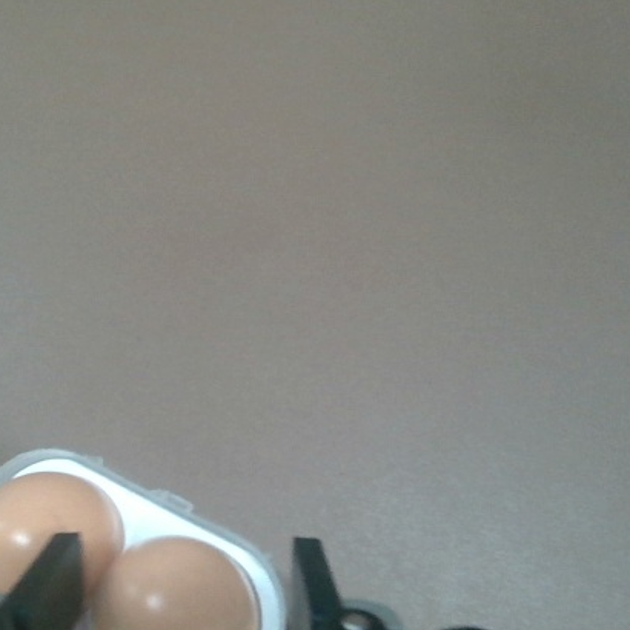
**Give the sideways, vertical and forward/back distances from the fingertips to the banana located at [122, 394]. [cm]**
I can't find the banana in this picture.

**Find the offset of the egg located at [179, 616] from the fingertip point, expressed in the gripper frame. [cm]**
left: 0.2cm, down: 0.3cm, back: 1.8cm

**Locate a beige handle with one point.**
I don't see the beige handle anywhere in the frame.

